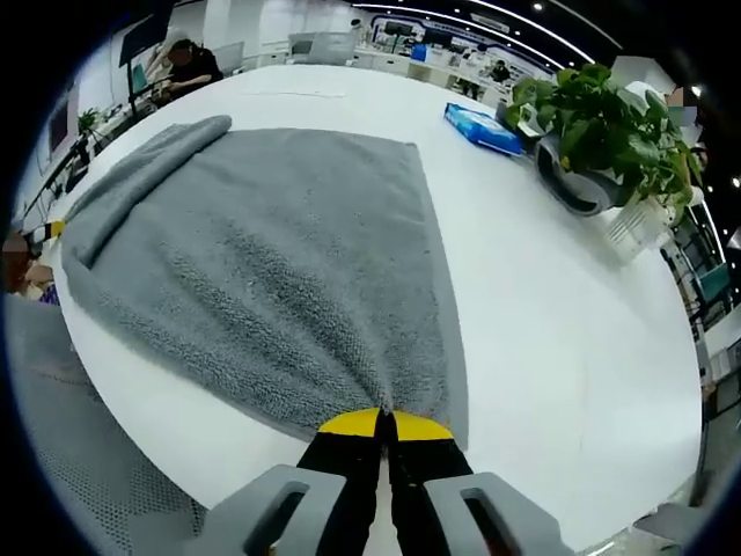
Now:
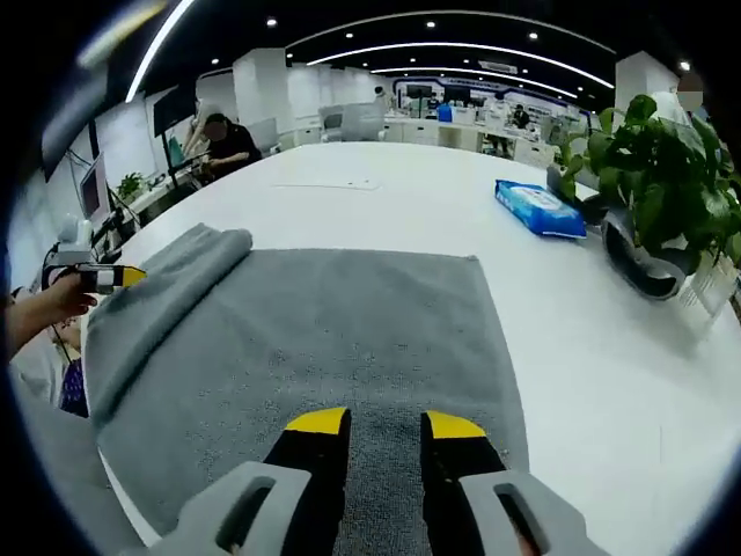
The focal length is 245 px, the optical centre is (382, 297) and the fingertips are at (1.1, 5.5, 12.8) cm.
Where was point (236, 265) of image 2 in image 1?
[216, 140]
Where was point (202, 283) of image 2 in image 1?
[187, 150]
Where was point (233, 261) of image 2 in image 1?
[214, 136]
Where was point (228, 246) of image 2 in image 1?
[213, 125]
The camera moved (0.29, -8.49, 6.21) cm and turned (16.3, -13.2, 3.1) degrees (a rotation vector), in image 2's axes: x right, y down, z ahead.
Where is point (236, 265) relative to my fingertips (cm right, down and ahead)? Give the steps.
Same point in image 1: (216, 140)
Lens distortion: too large to triangulate
Depth ≈ 25.7 cm
Right of the camera ≈ -17.6 cm
Down from the camera ≈ -3.9 cm
Offset = (right, down, depth) - fingertips = (-17.6, -3.9, 25.7) - (1.1, 5.5, 12.8) = (-18.7, -9.4, 12.9) cm
Between the fingers? no
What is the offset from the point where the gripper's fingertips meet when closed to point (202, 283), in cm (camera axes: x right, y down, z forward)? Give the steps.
Same point in image 1: (187, 150)
Lens distortion: too large to triangulate
Depth ≈ 21.4 cm
Right of the camera ≈ -19.6 cm
Down from the camera ≈ -1.6 cm
Offset = (right, down, depth) - fingertips = (-19.6, -1.6, 21.4) - (1.1, 5.5, 12.8) = (-20.7, -7.1, 8.6) cm
Between the fingers? no
